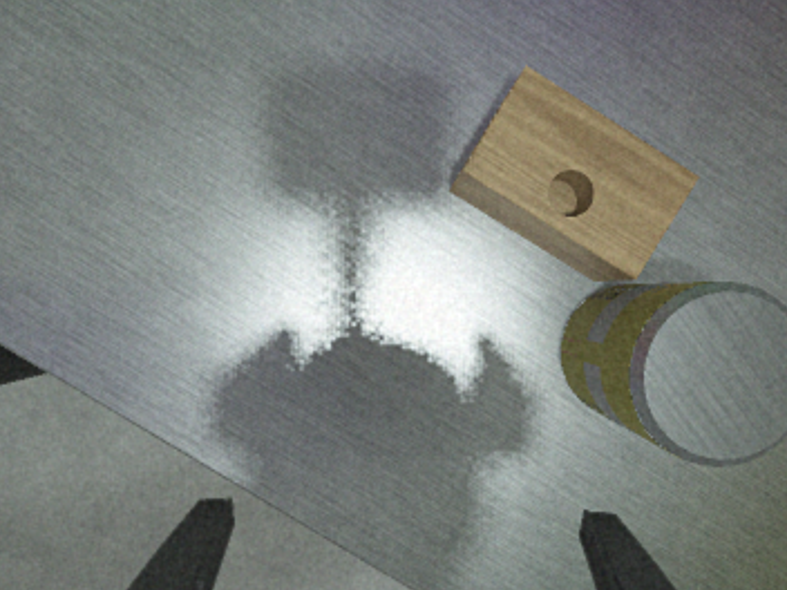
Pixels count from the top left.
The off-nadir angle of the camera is 1 degree.
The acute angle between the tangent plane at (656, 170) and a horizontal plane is 0 degrees.
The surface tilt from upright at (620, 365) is 1 degree.
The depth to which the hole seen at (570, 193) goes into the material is 2.7 centimetres.
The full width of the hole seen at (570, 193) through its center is 2.1 centimetres.
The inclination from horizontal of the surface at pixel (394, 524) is 0 degrees.
